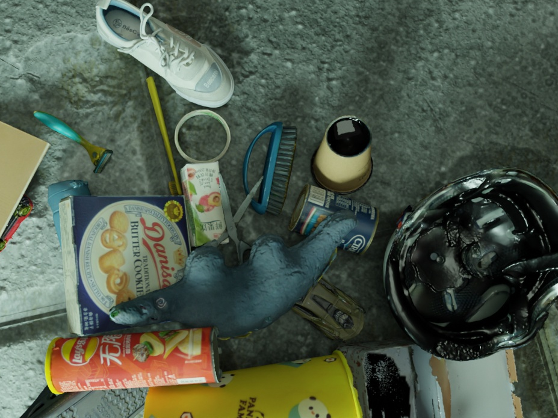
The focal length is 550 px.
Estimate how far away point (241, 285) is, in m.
0.708
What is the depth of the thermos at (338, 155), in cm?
79.6
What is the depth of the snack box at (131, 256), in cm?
76.6
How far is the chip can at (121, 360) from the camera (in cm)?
69.9
